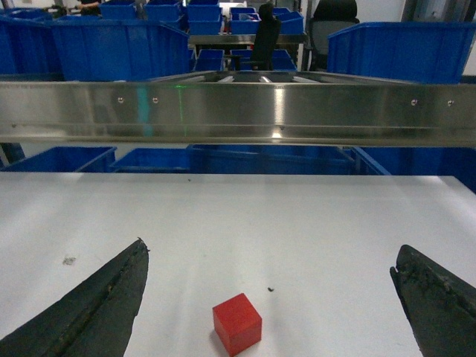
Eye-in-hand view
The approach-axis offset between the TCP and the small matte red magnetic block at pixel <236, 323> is 9.4 centimetres.
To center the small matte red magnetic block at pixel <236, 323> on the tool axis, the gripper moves 1.8 centimetres to the left and 17.3 centimetres down.
